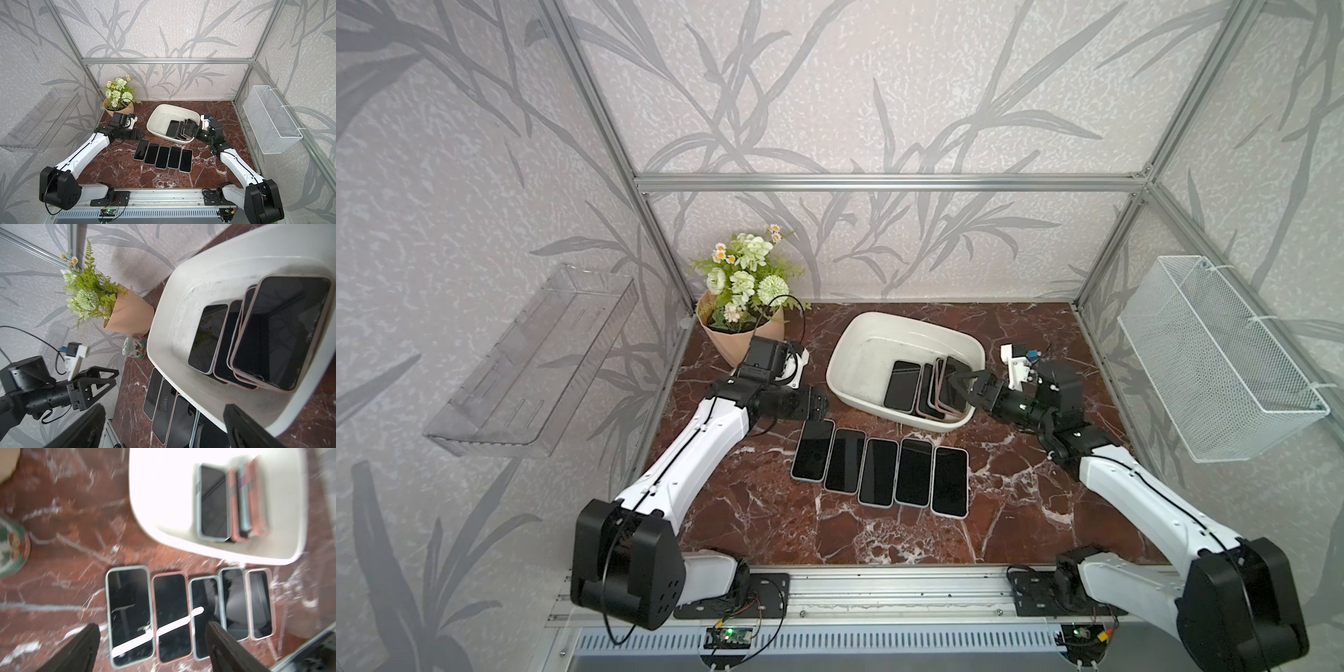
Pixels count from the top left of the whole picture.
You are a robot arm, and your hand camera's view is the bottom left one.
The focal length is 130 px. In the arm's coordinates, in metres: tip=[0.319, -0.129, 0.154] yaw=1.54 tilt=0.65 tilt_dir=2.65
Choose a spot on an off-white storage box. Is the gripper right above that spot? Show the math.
Off-white storage box: pixel (168, 501)
Where the gripper would land: (127, 596)
Gap right in the picture ≈ 0.079 m
Gap up in the picture ≈ 0.171 m
Picture right, in the arm's axes = (cos(yaw), sin(yaw)) = (cos(1.54), sin(1.54)) = (0.031, 1.000)
Picture up, in the arm's axes = (-sin(yaw), cos(yaw)) = (-1.000, 0.031)
Move = gap right * picture right + gap up * picture up = 0.079 * (0.031, 1.000) + 0.171 * (-1.000, 0.031) = (-0.169, 0.084) m
Goal = tip + move = (0.319, -0.129) + (-0.169, 0.084) = (0.150, -0.045) m
Length of the move = sqrt((-0.169)^2 + 0.084^2) = 0.189 m
Lined up (within 0.02 m)? 0.189 >= 0.02, so no
